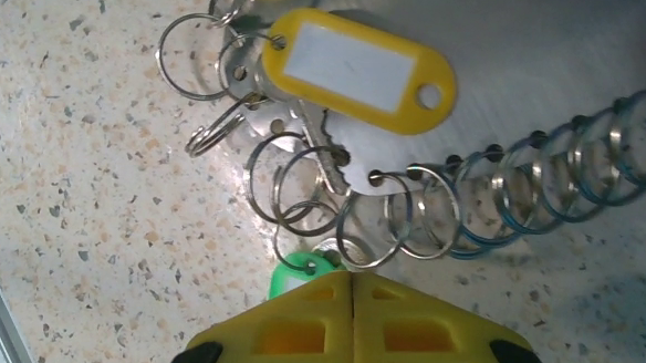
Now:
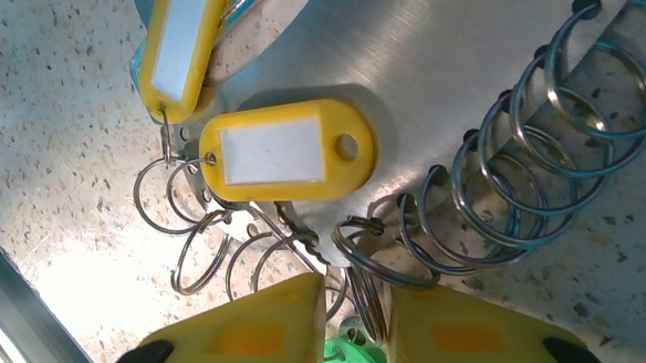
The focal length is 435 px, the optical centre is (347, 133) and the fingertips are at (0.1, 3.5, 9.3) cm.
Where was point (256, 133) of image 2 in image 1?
[342, 43]
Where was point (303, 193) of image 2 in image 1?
[366, 115]
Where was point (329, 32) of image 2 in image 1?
out of view
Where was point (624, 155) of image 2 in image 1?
[623, 197]
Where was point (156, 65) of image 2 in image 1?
out of view
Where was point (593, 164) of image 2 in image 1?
[598, 195]
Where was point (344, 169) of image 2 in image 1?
[418, 113]
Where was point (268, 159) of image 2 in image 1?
[343, 71]
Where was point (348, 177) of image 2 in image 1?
[418, 121]
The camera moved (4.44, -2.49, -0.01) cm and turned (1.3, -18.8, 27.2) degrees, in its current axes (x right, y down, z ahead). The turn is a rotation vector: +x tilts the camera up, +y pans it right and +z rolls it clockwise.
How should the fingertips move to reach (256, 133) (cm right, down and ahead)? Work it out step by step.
Match in image 1: (342, 43)
Lens distortion: small
Corrected for the turn = (342, 43) rotated by (-1.3, 18.8, -27.2) degrees = (443, 28)
Parallax in x = 443 - 256 = 187 px
Pixels from centre = 443 - 347 = 96 px
Depth = (focal length * move right - pixels from centre * move ahead) / parallax = (435 * 4.44 - 96 * (-0.01)) / 187 = (1931.4 - (-0.96)) / 187 = 1932.36 / 187 = 10.3 cm
Right of the camera = (x - centre x) * depth / focal length = (256 - 347) * 10.3 / 435 = -2.2 cm
Down from the camera = (y - centre y) * depth / focal length = (133 - 133) * 10.3 / 435 = 0.0 cm
From the fingertips = (right, down, depth) - fingertips = (-2.2, 0.0, 10.3) - (0.1, 3.5, 9.3) = (-2.3, -3.5, 1.0) cm
Would closing now pinch that exact spot? no
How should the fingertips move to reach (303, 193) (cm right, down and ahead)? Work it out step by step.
Match in image 1: (366, 115)
Lens distortion: small
Corrected for the turn = (366, 115) rotated by (-1.3, 18.8, -27.2) degrees = (502, 82)
Parallax in x = 502 - 303 = 199 px
Pixels from centre = 502 - 347 = 155 px
Depth = (focal length * move right - pixels from centre * move ahead) / parallax = (435 * 4.44 - 155 * (-0.01)) / 199 = (1931.4 - (-1.55)) / 199 = 1932.95 / 199 = 9.7 cm
Right of the camera = (x - centre x) * depth / focal length = (303 - 347) * 9.7 / 435 = -1.0 cm
Down from the camera = (y - centre y) * depth / focal length = (193 - 133) * 9.7 / 435 = 1.3 cm
From the fingertips = (right, down, depth) - fingertips = (-1.0, 1.3, 9.7) - (0.1, 3.5, 9.3) = (-1.1, -2.2, 0.4) cm
Would closing now pinch that exact spot? maybe
